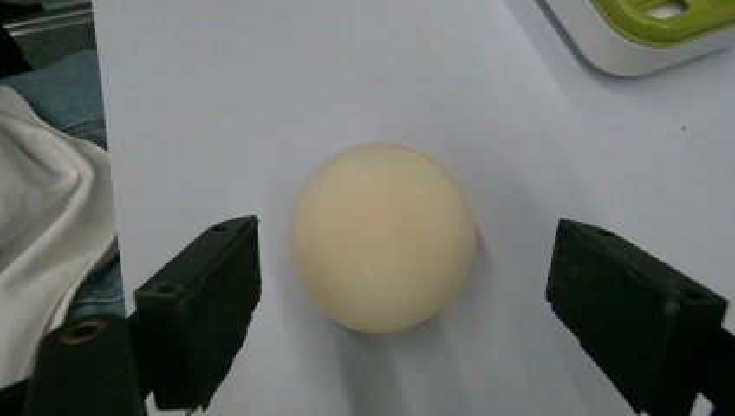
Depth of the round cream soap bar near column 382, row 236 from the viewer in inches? ~4.8 inches
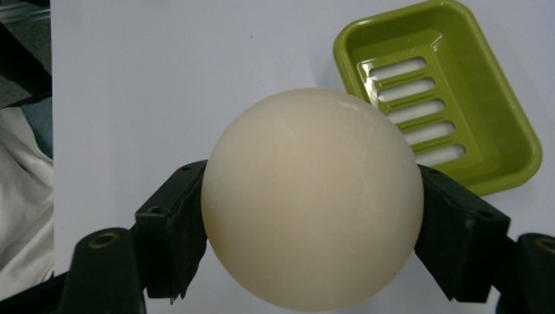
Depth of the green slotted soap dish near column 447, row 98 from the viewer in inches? ~7.7 inches
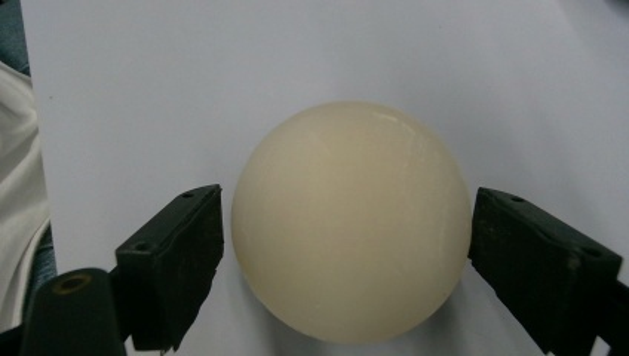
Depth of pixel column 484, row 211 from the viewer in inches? ~3.4 inches
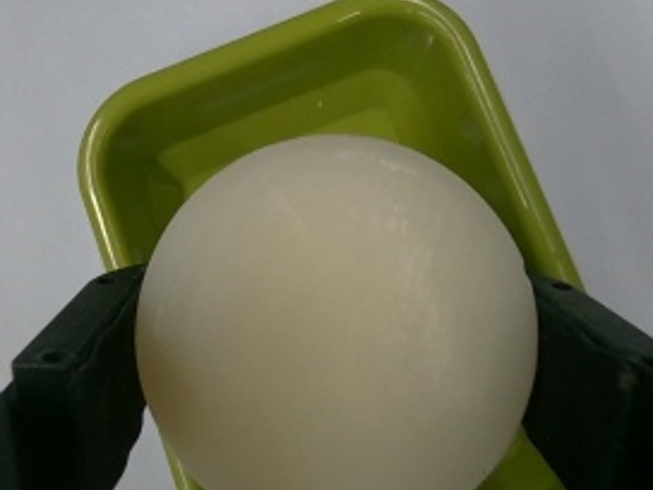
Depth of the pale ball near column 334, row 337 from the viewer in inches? ~2.6 inches
